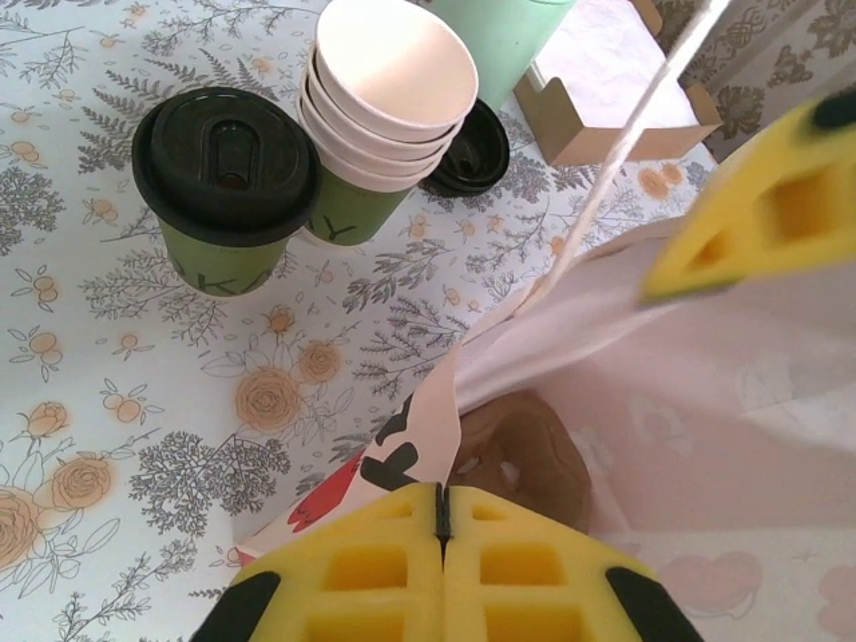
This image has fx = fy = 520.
Prompt: If the camera may only move in a straight line, which of the takeout coffee or the loose black lid is the shorter trip to bump?
Response: the takeout coffee

Prompt: If a lamp at the camera lit two equally pale objects, which would get more light, the loose black lid or the takeout coffee?
Response: the takeout coffee

Prompt: Taking error as where the robot ended minus where it should be, in image x increasing rightward: if it should be at the loose black lid but ended at the takeout coffee, is the error negative or positive?
Response: negative

Prompt: If a robot that mixes up left and right were told to grab the one on the right in this view, which of the takeout coffee or the loose black lid would it grab?
Response: the takeout coffee

